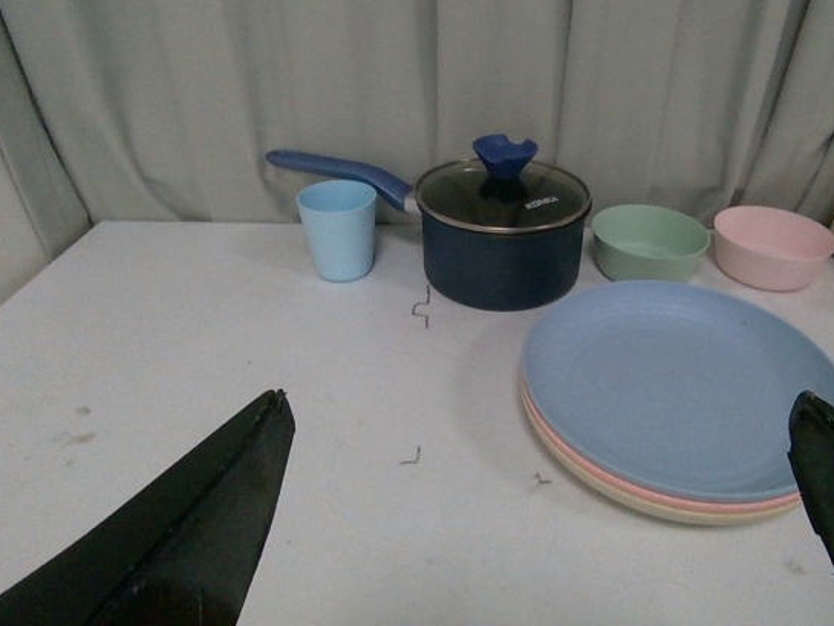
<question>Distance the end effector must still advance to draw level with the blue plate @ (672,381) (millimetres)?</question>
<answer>~289 mm.</answer>
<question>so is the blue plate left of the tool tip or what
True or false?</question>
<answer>False.</answer>
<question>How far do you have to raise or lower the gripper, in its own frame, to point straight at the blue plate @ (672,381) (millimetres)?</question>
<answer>Down 245 mm.</answer>
